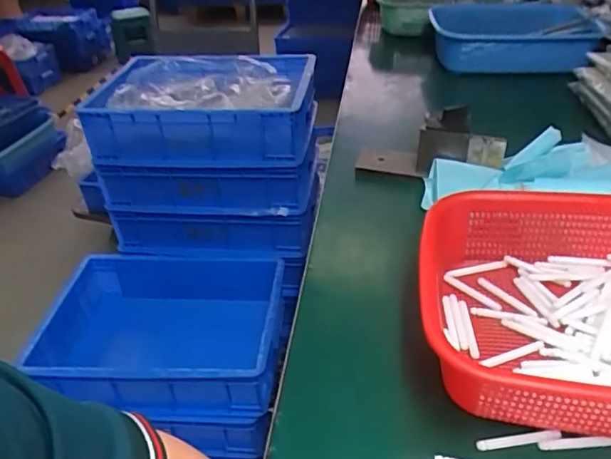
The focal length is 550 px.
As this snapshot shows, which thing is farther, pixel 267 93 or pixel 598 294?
pixel 267 93

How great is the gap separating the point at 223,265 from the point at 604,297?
0.780 m

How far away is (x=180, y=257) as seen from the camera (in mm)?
1111

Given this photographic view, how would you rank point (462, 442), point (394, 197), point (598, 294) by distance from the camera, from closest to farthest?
point (462, 442) < point (598, 294) < point (394, 197)

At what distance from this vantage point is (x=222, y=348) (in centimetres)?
116.1

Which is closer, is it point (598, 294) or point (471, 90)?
point (598, 294)

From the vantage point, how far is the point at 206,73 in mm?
1175

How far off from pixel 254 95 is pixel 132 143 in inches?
9.80

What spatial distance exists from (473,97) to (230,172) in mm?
436

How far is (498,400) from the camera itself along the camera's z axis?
36.2 cm

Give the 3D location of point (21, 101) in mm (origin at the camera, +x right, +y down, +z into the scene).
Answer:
(-1144, -515, 2205)

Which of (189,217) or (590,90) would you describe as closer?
(590,90)

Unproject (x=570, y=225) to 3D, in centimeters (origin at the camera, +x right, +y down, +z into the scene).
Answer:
(23.0, -0.3, 47.5)

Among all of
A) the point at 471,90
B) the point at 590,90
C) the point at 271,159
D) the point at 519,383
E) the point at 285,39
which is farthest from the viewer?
the point at 285,39

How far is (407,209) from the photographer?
0.670m

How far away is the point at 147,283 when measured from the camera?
113.7 centimetres

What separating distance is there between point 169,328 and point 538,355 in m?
0.889

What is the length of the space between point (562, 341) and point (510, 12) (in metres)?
0.708

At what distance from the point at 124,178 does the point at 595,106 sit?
80.4 centimetres

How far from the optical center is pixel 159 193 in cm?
104.7

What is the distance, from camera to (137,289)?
3.746 feet

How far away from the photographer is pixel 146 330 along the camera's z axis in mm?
1166

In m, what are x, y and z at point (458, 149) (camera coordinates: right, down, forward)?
(0.169, -0.089, 0.607)
